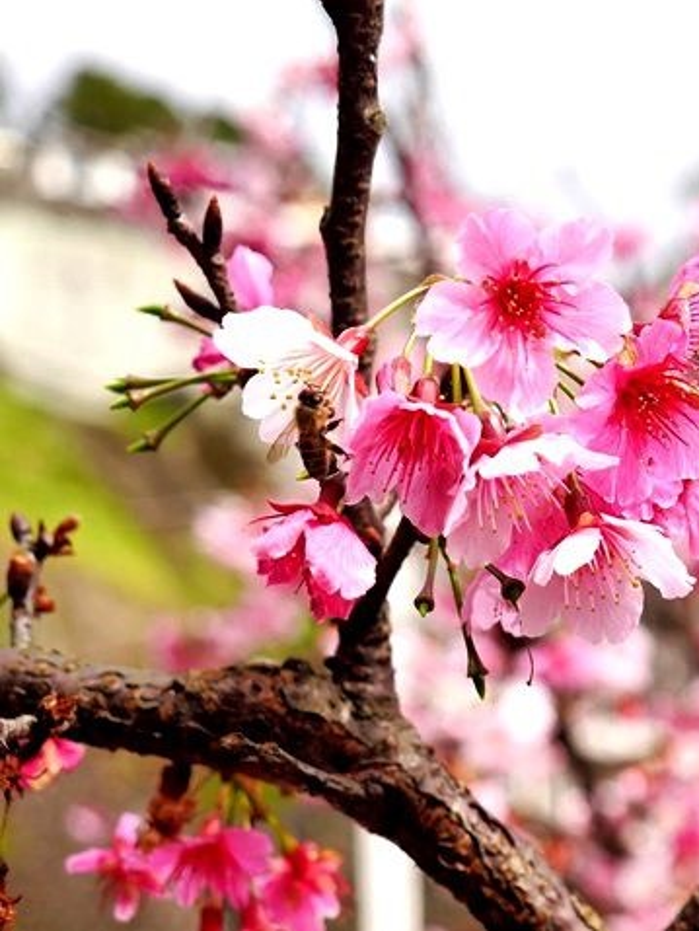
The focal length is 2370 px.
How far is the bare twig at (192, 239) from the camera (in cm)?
35.5
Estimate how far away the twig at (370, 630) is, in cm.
35.7
